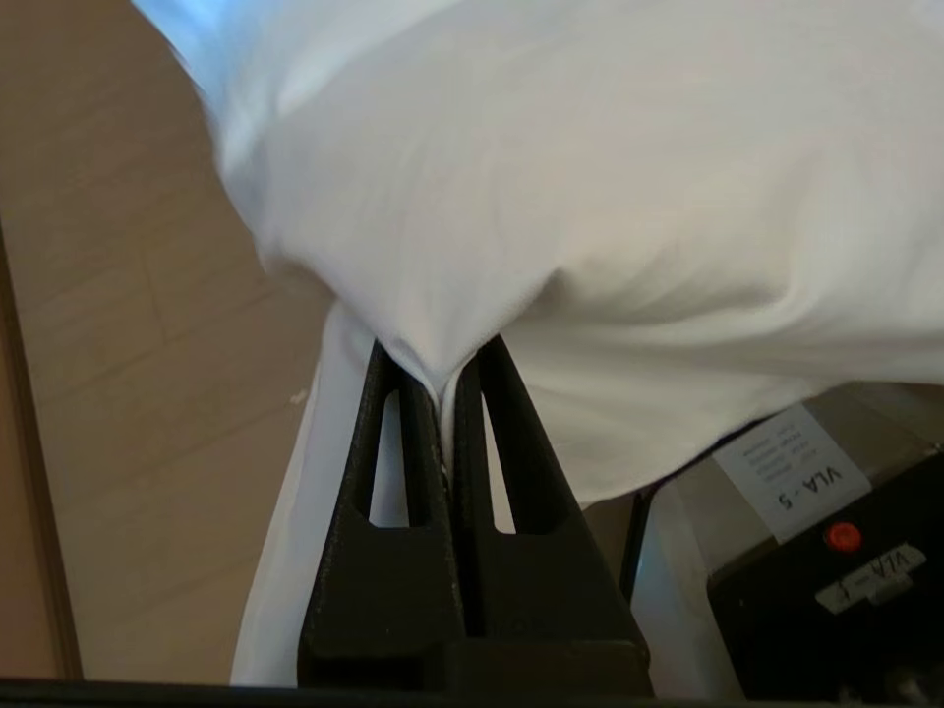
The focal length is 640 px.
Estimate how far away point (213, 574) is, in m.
0.968
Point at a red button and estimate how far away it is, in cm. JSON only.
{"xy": [843, 537], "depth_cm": 60.7}
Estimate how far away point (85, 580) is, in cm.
101.1
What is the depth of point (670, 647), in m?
0.629
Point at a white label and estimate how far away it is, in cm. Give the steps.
Position in the image: (795, 475)
Endpoints: (750, 504), (832, 440)
Size in the image = sqrt((832 - 750)^2 + (504 - 440)^2) = 104 px
Real size: about 10.6 cm
Depth = focal length * real size / size in the image = 640 * 10.6 / 104 = 65.2 cm
